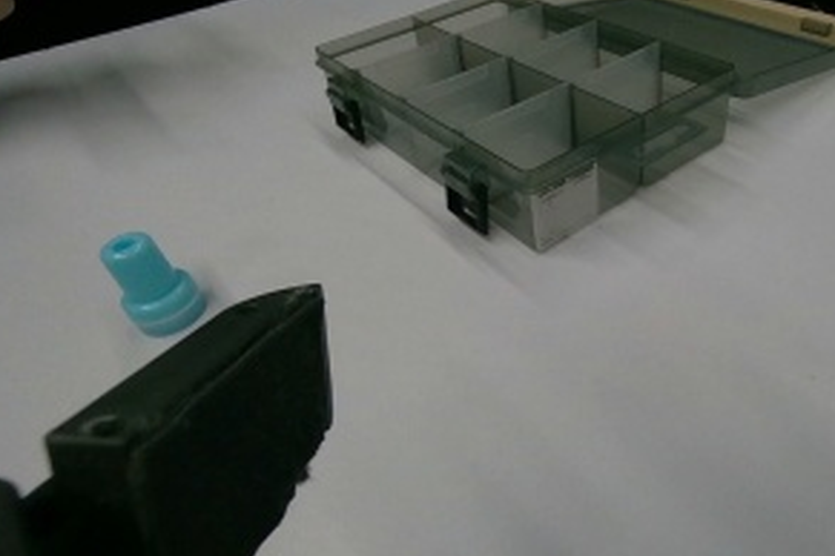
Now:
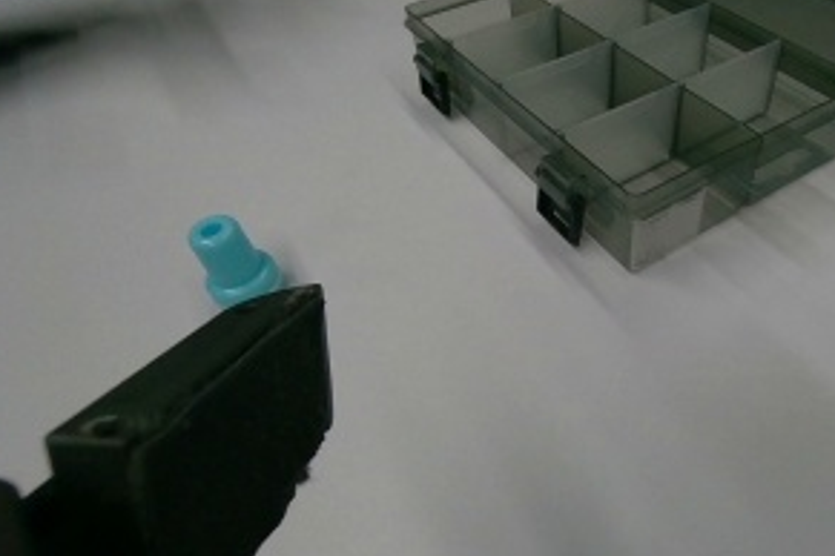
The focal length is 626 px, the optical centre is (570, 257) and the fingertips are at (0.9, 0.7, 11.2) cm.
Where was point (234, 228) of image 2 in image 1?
[147, 243]
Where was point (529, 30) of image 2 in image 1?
[433, 56]
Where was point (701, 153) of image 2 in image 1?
[594, 139]
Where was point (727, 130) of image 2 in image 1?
[619, 122]
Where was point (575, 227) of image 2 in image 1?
[482, 218]
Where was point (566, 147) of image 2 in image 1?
[467, 143]
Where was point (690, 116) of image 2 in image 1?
[583, 112]
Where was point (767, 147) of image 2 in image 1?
[650, 126]
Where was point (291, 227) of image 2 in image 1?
[211, 252]
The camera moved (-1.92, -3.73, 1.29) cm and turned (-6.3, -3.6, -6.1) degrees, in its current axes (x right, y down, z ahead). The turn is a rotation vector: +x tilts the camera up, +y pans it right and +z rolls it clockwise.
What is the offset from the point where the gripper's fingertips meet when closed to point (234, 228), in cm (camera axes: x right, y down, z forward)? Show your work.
Same point in image 1: (147, 243)
Lens distortion: small
Corrected for the turn = (147, 243) rotated by (6.3, 3.6, 6.1) degrees = (205, 134)
Parallax in y = 134 - 228 = -94 px
Pixels from centre = 134 - 257 = -123 px
Depth = (focal length · move down - pixels from centre · move ahead) / parallax = (626 · (-3.73) - (-123) · 1.29) / (-94) = (-2334.98 - (-158.67)) / (-94) = -2176.31 / (-94) = 23.2 cm
Right of the camera = (x - centre x) · depth / focal length = (234 - 570) · 23.2 / 626 = -12.5 cm
Down from the camera = (y - centre y) · depth / focal length = (228 - 257) · 23.2 / 626 = -1.1 cm
Offset = (right, down, depth) - fingertips = (-12.5, -1.1, 23.2) - (0.9, 0.7, 11.2) = (-13.4, -1.8, 12.0) cm
Between the fingers? no
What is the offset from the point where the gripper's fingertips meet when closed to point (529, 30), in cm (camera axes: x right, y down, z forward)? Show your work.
Same point in image 1: (433, 56)
Lens distortion: small
Corrected for the turn = (433, 56) rotated by (6.3, 3.6, 6.1) degrees = (495, -32)
Parallax in y = -32 - 30 = -62 px
Pixels from centre = -32 - 257 = -289 px
Depth = (focal length · move down - pixels from centre · move ahead) / parallax = (626 · (-3.73) - (-289) · 1.29) / (-62) = (-2334.98 - (-372.81)) / (-62) = -1962.17 / (-62) = 31.6 cm
Right of the camera = (x - centre x) · depth / focal length = (529 - 570) · 31.6 / 626 = -2.1 cm
Down from the camera = (y - centre y) · depth / focal length = (30 - 257) · 31.6 / 626 = -11.5 cm
Offset = (right, down, depth) - fingertips = (-2.1, -11.5, 31.6) - (0.9, 0.7, 11.2) = (-3.0, -12.2, 20.4) cm
Between the fingers? no
